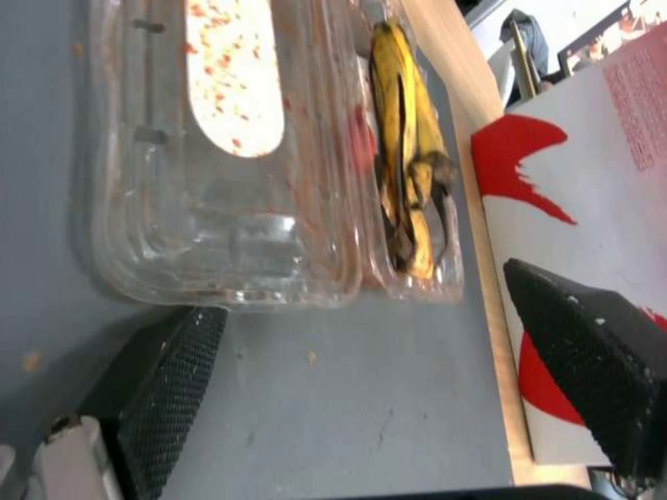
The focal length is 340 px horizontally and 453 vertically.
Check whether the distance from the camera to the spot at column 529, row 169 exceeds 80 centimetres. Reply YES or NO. NO
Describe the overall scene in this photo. A close-up view shows a grey surface holding an open, clear container with reddish stains, with a browning banana peel in the other clear part behind it. Dark gripper fingers reach in from the lower left and the right. A white item with red markings stands at the right, and there is a wooden edge and a blurry background beyond.
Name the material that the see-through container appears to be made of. Clear plastic
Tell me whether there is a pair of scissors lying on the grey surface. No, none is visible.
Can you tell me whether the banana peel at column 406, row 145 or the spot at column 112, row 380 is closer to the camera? spot at column 112, row 380
